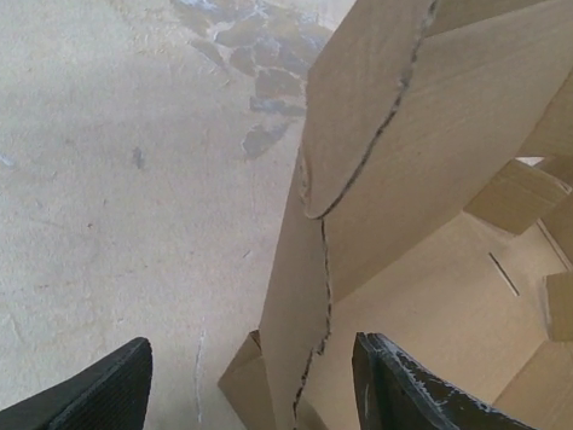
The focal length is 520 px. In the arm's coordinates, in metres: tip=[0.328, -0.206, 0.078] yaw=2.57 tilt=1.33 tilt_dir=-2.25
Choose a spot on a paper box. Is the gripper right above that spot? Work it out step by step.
Paper box: at (462, 250)
Going straight down, the gripper lands at: (199, 389)
Error right in the picture ≈ 0.145 m
Error up in the picture ≈ 0.090 m
Picture right, in the arm's axes = (cos(yaw), sin(yaw)) = (cos(2.57), sin(2.57)) = (-0.841, 0.541)
Picture up, in the arm's axes = (-sin(yaw), cos(yaw)) = (-0.541, -0.841)
Move = error right * picture right + error up * picture up = 0.145 * (-0.841, 0.541) + 0.090 * (-0.541, -0.841) = (-0.171, 0.003) m
New position = tip + move = (0.328, -0.206) + (-0.171, 0.003) = (0.157, -0.203) m
Length of the move = sqrt((-0.171)^2 + 0.003^2) = 0.171 m
Lined up (within 0.02 m)? 0.171 >= 0.02, so no
